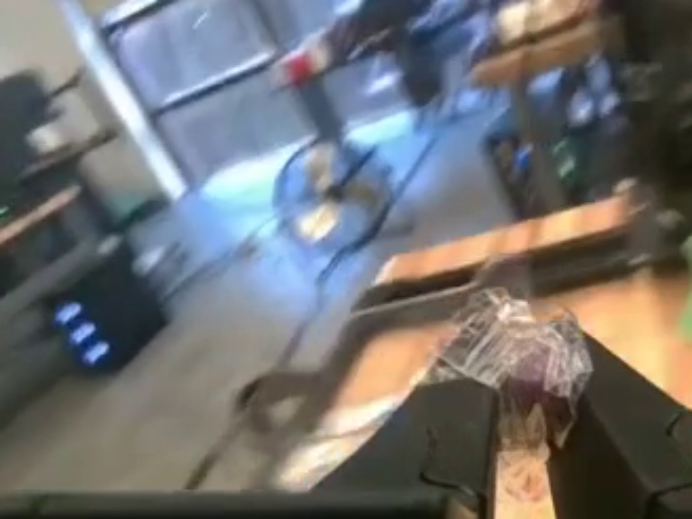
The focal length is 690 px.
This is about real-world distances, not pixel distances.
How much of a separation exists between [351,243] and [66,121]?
243.4cm

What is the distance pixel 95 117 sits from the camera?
5012 mm

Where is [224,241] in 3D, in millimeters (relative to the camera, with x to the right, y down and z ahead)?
(-791, -126, 4811)

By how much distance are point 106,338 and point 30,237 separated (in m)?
0.683

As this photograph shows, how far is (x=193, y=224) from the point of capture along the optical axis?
16.586 ft

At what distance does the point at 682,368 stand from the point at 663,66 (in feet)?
0.781

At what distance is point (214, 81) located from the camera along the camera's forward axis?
4907mm

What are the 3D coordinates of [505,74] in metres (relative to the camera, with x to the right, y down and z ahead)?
(0.460, -0.535, 1.915)

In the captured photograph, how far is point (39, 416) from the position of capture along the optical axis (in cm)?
368.5

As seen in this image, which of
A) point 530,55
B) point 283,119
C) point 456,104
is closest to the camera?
point 530,55

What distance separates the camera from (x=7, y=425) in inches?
149.32

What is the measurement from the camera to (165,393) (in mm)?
3208

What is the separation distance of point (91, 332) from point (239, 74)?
2.023 metres

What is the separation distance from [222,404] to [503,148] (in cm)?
149.6

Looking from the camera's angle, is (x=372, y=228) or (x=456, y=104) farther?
(x=456, y=104)

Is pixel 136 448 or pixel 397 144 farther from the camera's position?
pixel 397 144

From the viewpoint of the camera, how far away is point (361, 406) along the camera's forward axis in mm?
648

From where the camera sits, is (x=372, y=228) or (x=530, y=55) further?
(x=372, y=228)

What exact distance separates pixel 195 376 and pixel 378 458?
10.695ft

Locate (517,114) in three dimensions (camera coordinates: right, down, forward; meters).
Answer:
(0.516, -0.434, 1.985)

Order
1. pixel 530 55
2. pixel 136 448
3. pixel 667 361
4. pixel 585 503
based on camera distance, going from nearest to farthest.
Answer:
1. pixel 585 503
2. pixel 667 361
3. pixel 530 55
4. pixel 136 448

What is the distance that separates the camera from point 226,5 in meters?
4.658

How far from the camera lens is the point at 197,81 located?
16.278ft
